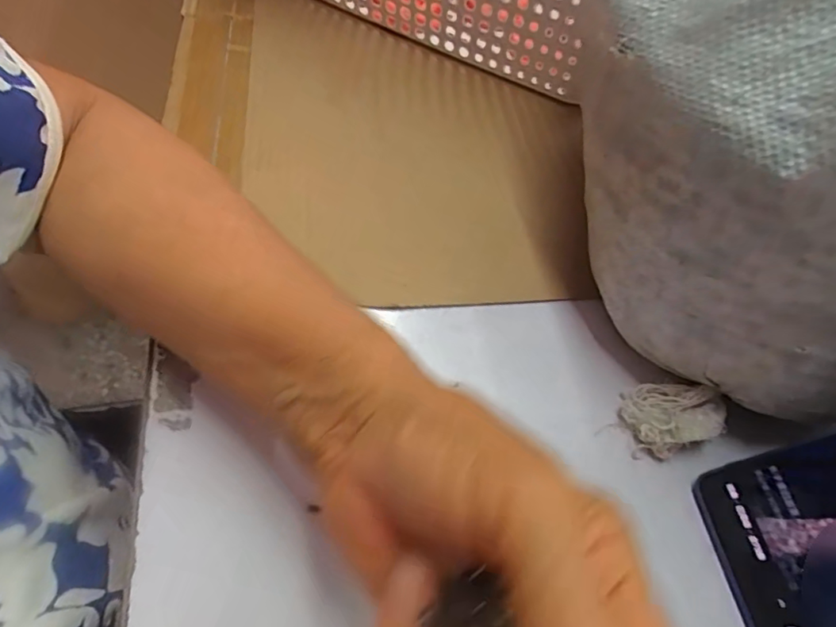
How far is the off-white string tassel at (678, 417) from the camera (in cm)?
26.1
